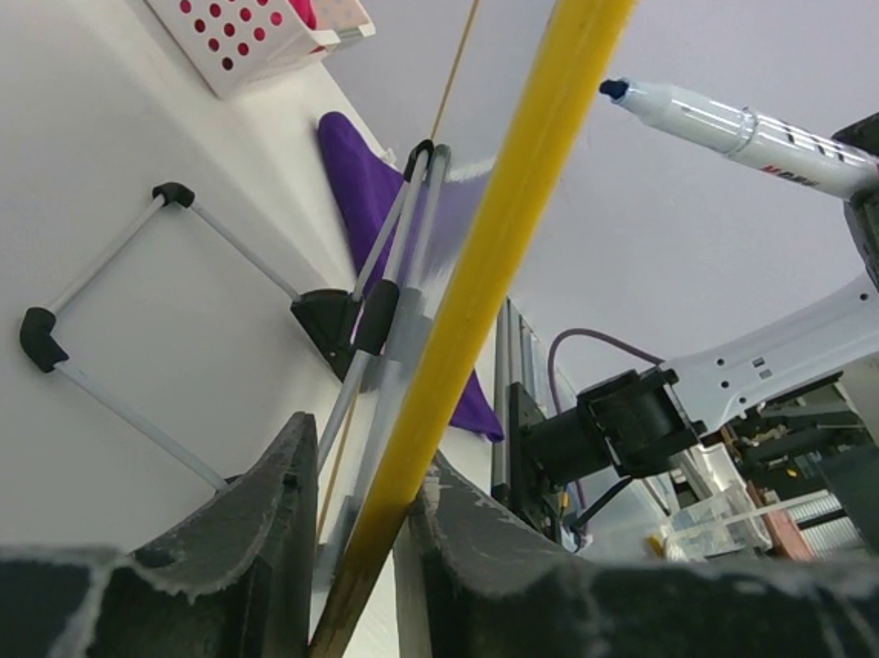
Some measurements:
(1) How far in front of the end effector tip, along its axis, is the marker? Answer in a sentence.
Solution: Ignoring sideways offset, the marker is ahead of the fingertips along the gripper's axis by 28 mm.
